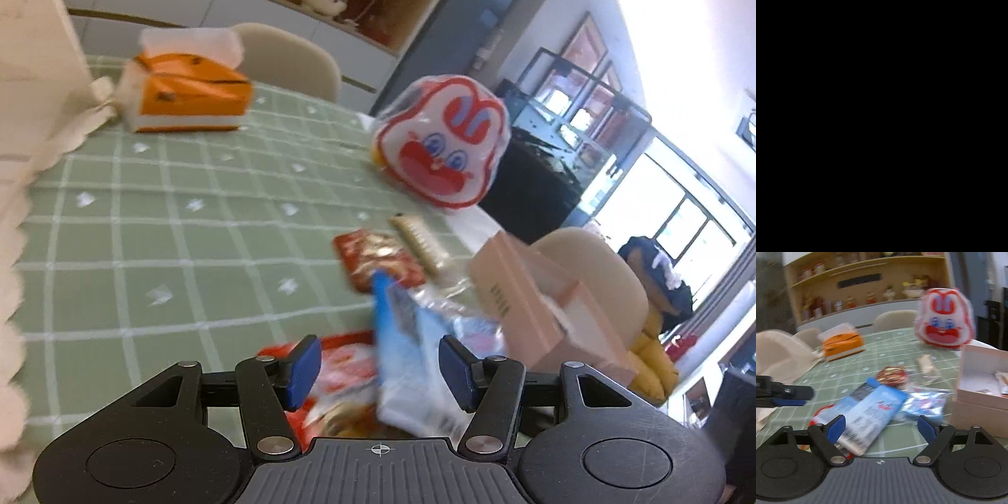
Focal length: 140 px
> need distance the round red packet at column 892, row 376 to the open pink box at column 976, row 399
Roughly 19.8cm.
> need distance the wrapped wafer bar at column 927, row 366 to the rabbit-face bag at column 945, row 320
Roughly 20.9cm.
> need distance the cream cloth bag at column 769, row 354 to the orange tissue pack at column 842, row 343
Roughly 32.0cm.
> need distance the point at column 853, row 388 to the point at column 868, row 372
Roughly 7.7cm.
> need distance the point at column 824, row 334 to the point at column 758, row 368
Roughly 32.0cm.
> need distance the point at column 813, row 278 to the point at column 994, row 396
Roughly 166.4cm.
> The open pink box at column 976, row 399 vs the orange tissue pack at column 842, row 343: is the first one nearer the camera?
Yep.
